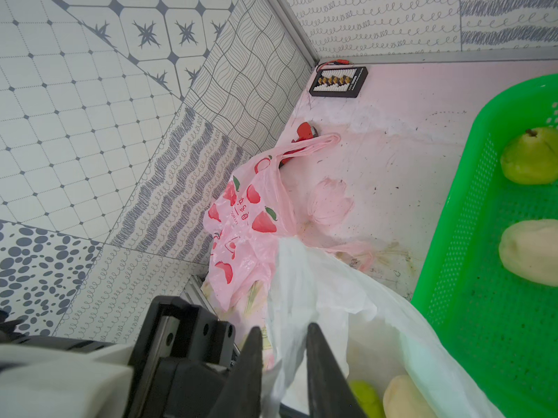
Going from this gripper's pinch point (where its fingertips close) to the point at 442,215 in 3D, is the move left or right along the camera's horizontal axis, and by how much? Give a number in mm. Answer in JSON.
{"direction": "right", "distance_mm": 205}

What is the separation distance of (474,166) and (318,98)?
0.43 meters

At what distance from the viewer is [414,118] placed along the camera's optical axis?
450 mm

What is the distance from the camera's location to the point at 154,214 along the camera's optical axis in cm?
58.7

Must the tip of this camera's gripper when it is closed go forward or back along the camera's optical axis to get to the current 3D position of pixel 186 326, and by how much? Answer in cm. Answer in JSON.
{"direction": "forward", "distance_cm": 5.1}

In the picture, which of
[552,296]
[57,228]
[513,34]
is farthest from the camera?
[57,228]

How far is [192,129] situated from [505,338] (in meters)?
0.66

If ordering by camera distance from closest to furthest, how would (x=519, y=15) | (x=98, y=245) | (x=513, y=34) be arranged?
(x=519, y=15) → (x=513, y=34) → (x=98, y=245)

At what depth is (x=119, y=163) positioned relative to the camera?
1.644 ft

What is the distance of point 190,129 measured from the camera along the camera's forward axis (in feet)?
1.87

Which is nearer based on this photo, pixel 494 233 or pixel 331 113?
pixel 494 233

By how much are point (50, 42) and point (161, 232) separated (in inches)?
15.57

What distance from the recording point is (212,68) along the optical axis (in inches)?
21.82

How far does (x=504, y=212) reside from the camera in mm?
327

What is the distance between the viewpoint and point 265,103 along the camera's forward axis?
0.68 meters

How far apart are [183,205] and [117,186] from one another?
0.15 m

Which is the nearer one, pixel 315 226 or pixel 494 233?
pixel 494 233

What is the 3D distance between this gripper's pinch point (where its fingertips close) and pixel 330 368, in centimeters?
2.9

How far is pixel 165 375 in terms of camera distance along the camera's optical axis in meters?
0.12

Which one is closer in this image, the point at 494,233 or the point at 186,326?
the point at 186,326

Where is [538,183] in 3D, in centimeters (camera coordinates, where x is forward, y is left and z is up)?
(29.7, -33.6, 3.1)

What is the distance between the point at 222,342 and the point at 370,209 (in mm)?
368

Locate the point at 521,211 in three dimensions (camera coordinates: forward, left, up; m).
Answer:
(0.316, -0.333, -0.003)

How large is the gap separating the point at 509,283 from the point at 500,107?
0.701ft

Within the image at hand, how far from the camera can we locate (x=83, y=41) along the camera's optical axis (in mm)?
404

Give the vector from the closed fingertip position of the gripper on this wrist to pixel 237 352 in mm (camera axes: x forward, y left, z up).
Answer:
(427, 93, -246)

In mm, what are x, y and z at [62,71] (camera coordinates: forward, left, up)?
(402, 372, 221)
